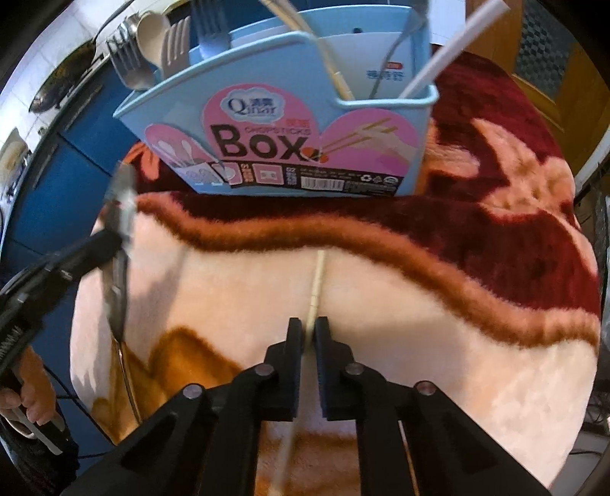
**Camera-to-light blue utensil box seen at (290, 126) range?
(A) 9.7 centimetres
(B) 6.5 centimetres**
A

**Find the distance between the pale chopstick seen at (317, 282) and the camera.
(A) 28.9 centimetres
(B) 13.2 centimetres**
B

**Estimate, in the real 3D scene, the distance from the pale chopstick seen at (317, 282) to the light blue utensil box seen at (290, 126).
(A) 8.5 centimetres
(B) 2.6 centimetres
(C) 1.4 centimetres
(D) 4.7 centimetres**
A

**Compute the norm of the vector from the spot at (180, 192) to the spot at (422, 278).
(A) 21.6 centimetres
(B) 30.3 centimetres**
A

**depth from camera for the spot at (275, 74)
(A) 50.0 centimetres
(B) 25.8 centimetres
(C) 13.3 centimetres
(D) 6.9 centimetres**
D

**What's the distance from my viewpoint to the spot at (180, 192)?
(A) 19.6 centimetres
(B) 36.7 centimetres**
A

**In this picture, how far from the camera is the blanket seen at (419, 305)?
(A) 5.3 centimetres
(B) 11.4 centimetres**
B

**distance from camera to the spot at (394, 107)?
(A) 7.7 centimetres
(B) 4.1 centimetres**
A

